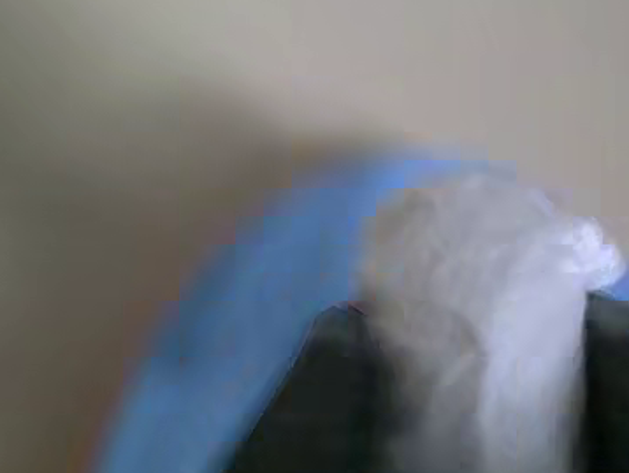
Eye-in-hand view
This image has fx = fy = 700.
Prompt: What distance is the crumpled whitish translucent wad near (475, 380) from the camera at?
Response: The depth is 6.8 centimetres.

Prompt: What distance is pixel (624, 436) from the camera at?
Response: The depth is 6.1 centimetres.

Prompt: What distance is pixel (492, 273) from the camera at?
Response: The depth is 7.3 centimetres.

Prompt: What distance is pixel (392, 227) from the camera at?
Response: The depth is 8.4 centimetres.

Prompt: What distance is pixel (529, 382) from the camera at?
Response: The depth is 6.9 centimetres.

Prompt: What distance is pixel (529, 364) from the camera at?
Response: The depth is 6.9 centimetres.

